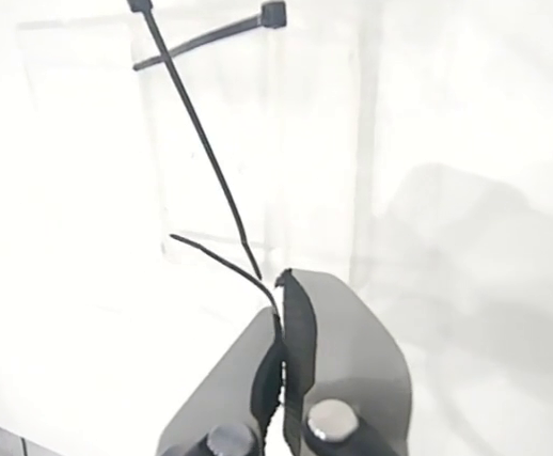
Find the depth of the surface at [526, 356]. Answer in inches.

It's about 5.5 in away.

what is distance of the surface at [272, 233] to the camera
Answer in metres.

0.179 m or so.

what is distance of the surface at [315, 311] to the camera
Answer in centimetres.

The depth is 9.8 cm.

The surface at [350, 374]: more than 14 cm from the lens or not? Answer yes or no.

No

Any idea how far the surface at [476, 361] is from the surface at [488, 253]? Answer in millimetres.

I'd say 37 mm.

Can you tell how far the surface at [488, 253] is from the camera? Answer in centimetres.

The camera is 14.0 cm from the surface at [488, 253].

